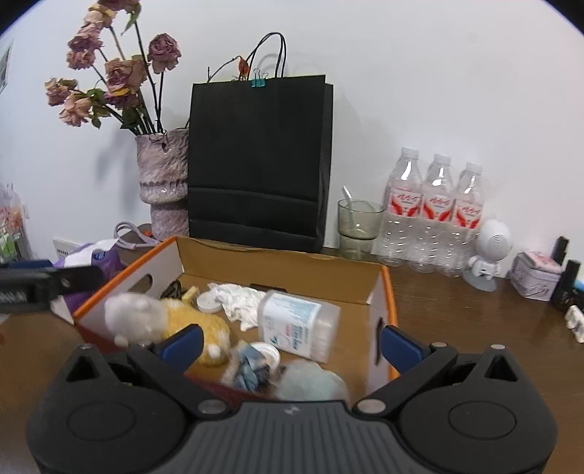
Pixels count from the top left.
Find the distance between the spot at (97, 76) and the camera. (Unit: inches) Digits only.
20.0
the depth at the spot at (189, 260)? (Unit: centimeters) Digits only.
43.1
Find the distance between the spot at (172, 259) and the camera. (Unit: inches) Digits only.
16.2
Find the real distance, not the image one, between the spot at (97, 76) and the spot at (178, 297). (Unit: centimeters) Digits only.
76.5
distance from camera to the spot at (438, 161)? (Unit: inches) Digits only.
16.2
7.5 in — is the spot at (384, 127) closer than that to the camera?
nope
